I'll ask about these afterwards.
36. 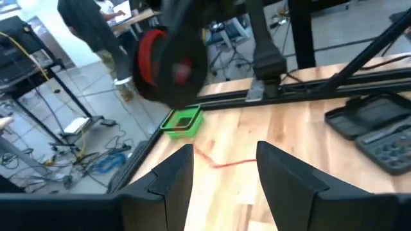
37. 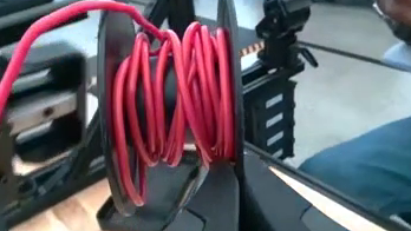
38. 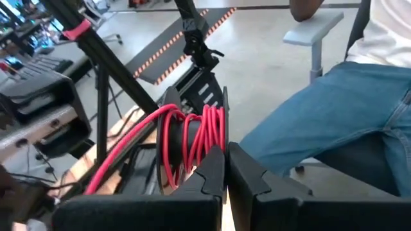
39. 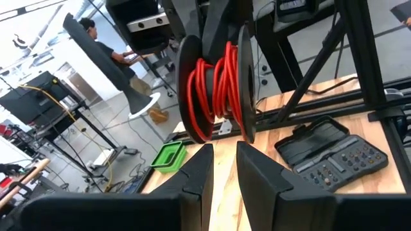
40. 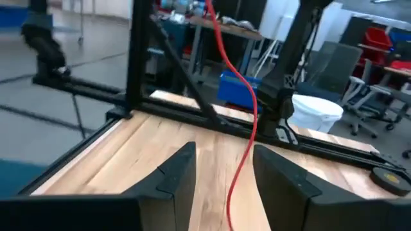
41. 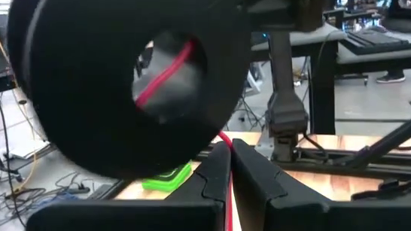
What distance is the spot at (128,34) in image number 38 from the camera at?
Roughly 12.9 feet

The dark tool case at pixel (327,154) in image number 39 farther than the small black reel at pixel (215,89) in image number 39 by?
Roughly 1.1 feet

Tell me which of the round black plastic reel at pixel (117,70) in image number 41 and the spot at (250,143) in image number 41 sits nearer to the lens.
The round black plastic reel at pixel (117,70) in image number 41

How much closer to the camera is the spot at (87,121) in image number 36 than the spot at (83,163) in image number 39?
1.6 feet

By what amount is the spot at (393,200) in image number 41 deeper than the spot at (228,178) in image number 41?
Roughly 1.1 feet

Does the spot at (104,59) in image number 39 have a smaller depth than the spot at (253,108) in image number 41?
Yes

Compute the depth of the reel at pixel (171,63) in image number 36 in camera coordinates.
Roughly 0.7 feet

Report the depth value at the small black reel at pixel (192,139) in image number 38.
Roughly 0.4 feet

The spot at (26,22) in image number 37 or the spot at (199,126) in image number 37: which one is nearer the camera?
The spot at (199,126) in image number 37

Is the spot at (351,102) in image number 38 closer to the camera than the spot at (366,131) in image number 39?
No

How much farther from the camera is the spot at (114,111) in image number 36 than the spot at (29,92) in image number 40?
3.5 feet

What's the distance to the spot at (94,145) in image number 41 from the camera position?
Roughly 0.2 feet

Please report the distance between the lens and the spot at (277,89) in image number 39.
Roughly 7.5 feet

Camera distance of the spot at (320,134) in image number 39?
Roughly 1.7 feet

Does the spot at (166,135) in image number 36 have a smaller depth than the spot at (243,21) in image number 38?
Yes

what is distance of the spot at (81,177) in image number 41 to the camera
Roughly 7.1 feet

